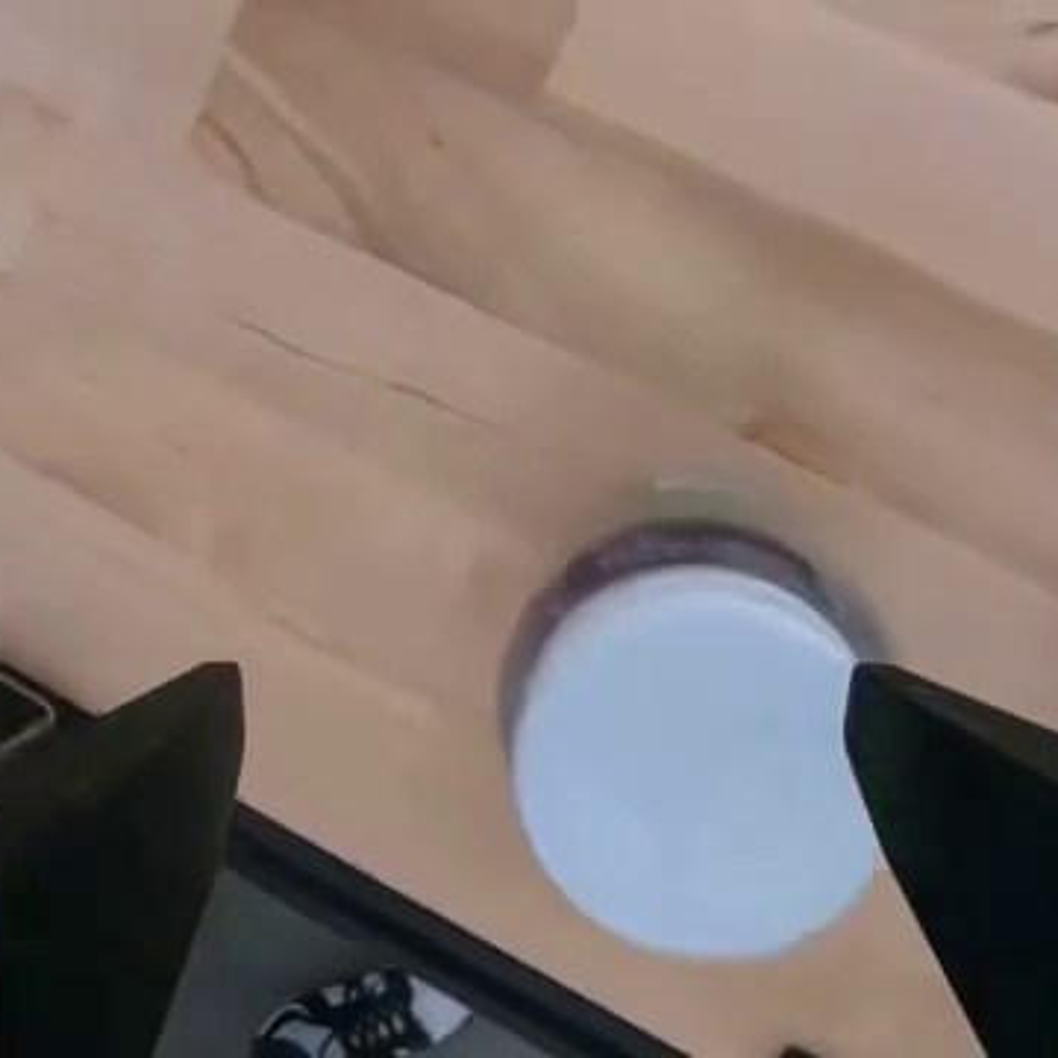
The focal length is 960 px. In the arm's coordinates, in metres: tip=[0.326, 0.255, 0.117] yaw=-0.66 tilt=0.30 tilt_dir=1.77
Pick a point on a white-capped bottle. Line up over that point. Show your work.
White-capped bottle: pixel (686, 750)
Where the gripper would land: (576, 650)
Offset right in the image: about 0.015 m
Offset up in the image: about -0.011 m
Image right, in the arm's axes = (cos(yaw), sin(yaw)) = (cos(-0.66), sin(-0.66)) = (0.790, -0.613)
Image up, in the arm's axes = (-sin(yaw), cos(yaw)) = (0.613, 0.790)
Move = offset right * image right + offset up * image up = 0.015 * (0.790, -0.613) + (-0.011) * (0.613, 0.790) = (0.005, -0.018) m
New position = tip + move = (0.326, 0.255) + (0.005, -0.018) = (0.331, 0.237) m
Distance to move = sqrt(0.005^2 + (-0.018)^2) = 0.019 m
Lined up to begin with (within 0.02 m)? 0.019 < 0.02, so yes
